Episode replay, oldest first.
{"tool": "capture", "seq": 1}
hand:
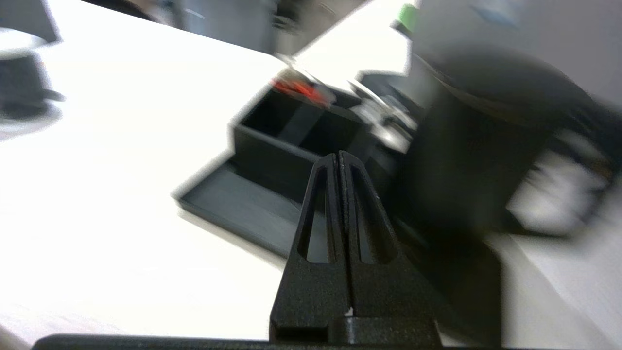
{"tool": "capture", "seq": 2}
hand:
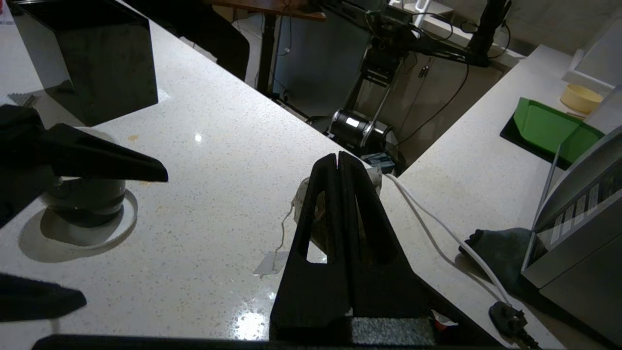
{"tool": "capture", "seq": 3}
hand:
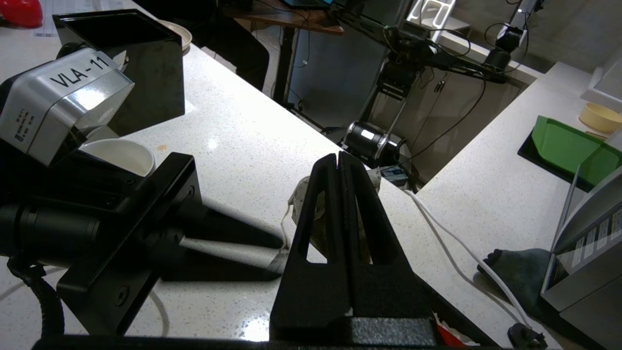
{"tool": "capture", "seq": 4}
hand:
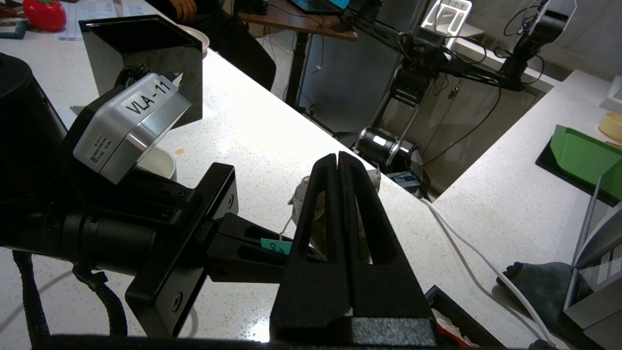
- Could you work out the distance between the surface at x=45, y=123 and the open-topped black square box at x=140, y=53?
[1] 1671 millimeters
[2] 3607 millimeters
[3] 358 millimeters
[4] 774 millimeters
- [3] 358 millimeters
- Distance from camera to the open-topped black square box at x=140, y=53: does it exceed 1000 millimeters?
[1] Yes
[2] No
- [2] No
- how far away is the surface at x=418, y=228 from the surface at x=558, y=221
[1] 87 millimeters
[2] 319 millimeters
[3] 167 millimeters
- [2] 319 millimeters
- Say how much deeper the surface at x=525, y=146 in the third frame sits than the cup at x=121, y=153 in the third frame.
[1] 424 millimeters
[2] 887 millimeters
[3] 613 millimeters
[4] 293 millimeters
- [1] 424 millimeters
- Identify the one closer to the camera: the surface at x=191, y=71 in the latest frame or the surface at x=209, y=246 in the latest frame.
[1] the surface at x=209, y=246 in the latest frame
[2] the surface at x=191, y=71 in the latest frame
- [1] the surface at x=209, y=246 in the latest frame
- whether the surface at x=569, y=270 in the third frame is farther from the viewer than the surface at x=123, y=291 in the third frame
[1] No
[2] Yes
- [2] Yes
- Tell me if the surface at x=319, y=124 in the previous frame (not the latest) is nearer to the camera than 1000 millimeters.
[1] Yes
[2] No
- [2] No
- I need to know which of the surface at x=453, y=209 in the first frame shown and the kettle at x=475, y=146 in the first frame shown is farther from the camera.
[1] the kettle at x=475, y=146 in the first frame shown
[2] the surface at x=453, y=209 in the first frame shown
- [2] the surface at x=453, y=209 in the first frame shown
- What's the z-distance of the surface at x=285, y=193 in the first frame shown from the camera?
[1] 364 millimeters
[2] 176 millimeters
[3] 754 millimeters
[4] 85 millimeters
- [1] 364 millimeters
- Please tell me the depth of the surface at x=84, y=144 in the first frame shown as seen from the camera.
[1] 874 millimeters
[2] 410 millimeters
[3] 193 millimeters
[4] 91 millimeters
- [2] 410 millimeters
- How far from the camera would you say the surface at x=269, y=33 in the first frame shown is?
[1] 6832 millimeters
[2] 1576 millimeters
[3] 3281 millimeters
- [2] 1576 millimeters
